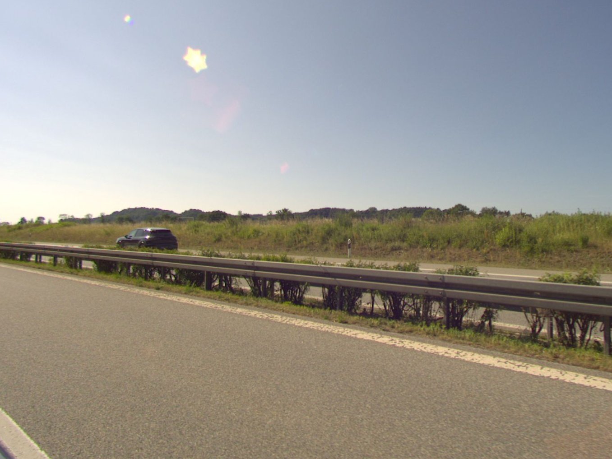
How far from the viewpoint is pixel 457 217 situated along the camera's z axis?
94.6 feet

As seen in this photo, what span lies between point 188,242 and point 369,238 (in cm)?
1133

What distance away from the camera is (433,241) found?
25696mm

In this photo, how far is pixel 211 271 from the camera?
959 centimetres

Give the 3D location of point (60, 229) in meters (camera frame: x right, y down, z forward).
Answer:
(-36.77, -0.11, 70.93)

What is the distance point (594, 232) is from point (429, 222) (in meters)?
9.22

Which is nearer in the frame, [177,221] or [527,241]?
[527,241]

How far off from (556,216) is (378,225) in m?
11.8

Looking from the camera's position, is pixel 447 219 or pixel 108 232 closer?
pixel 447 219

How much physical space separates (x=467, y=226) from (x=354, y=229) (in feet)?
25.1

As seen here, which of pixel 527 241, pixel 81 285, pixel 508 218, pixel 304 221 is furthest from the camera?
pixel 304 221

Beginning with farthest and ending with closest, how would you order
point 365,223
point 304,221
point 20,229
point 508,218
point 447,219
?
point 20,229 > point 304,221 > point 365,223 > point 447,219 > point 508,218

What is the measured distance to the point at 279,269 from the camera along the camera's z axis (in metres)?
8.10

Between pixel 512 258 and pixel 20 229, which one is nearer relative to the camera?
pixel 512 258

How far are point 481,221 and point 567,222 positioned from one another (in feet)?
14.9

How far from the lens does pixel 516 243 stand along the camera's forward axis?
74.7ft

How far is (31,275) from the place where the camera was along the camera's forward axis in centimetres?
1432

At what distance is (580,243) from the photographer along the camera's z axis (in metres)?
20.4

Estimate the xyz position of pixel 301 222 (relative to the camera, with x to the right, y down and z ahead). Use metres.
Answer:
(-0.34, -0.57, 36.98)

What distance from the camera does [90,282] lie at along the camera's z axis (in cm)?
1210

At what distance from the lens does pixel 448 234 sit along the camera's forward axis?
26.0 metres

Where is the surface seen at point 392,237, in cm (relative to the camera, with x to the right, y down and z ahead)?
(544, 48, 2789)

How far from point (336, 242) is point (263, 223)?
13.6m
